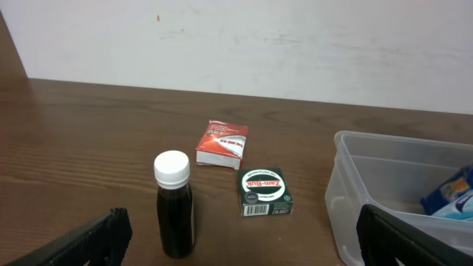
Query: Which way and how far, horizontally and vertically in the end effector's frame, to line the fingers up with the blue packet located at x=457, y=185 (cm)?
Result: 25.1 right, then 10.1 down
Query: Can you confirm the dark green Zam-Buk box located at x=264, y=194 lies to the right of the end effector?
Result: yes
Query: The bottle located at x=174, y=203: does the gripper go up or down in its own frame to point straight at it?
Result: down
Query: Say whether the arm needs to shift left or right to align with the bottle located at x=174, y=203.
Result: left
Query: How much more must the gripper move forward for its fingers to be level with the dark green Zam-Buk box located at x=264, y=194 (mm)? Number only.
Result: 162
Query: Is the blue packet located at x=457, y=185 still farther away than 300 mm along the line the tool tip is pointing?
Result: no
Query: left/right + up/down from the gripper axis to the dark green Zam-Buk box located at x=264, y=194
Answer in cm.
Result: 3.3 right, then 12.5 down
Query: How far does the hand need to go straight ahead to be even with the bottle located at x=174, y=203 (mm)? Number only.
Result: 89
